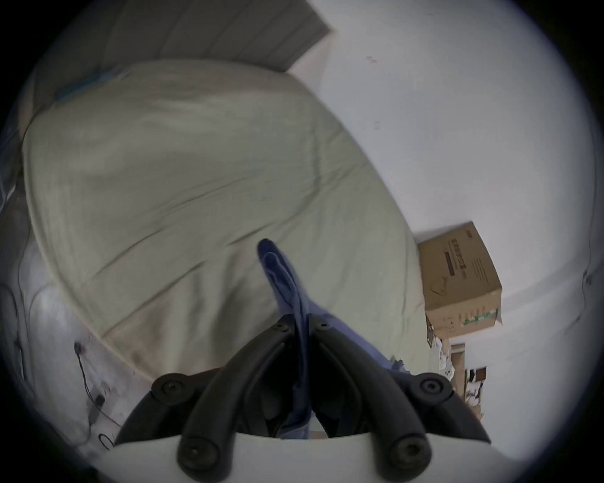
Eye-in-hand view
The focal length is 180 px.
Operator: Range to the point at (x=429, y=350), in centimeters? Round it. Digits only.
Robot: 75
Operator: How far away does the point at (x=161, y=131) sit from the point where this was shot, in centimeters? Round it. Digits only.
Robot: 17
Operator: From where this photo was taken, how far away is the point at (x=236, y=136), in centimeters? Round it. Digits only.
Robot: 27
